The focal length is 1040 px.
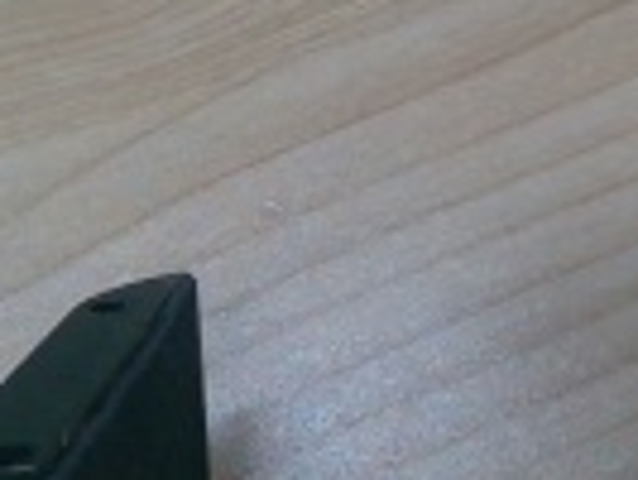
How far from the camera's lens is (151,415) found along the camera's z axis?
0.081 m

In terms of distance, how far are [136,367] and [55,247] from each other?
49mm

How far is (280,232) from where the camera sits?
12.3 cm

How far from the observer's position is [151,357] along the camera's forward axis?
81 mm

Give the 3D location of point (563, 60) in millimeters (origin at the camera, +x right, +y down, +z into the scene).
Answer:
(32, -23, 134)

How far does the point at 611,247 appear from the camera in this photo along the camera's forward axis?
0.118 m

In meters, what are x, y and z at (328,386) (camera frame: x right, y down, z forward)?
(0.001, 0.016, 0.113)

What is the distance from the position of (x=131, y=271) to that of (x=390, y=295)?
1.18 inches

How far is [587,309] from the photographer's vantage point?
0.114 meters

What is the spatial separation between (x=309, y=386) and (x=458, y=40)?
0.170 feet

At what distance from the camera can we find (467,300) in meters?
0.117

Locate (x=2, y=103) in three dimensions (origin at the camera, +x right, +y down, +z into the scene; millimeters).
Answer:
(-39, -17, 137)

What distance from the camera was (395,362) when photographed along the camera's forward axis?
0.372 feet

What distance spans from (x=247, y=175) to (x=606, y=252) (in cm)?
4.4

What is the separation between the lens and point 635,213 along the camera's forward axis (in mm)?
121

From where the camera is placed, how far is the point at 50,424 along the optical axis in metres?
0.071

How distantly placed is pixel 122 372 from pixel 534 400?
5.0 cm
